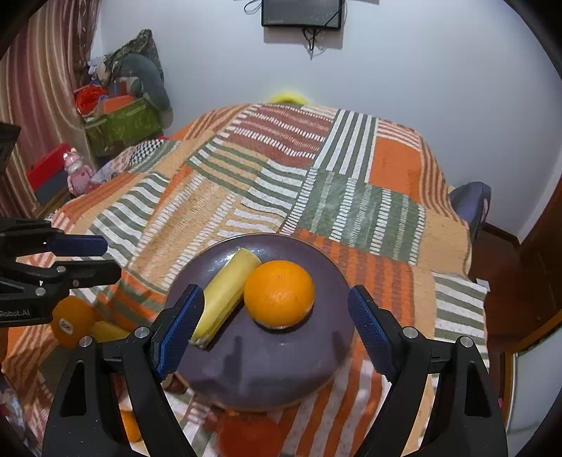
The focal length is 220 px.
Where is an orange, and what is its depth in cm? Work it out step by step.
Pixel: (280, 288)
Endpoints: (243, 294), (314, 294)
Apparent span = 314 - 243 = 71 px
Real span ~ 6.0 cm
Distance from the camera = focal length * real span / apparent span = 220 * 6.0 / 71 = 18.6 cm
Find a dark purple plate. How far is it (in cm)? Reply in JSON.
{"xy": [252, 368], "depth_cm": 16.3}
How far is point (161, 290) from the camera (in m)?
0.219
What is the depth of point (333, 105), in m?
0.979
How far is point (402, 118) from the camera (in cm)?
88.6
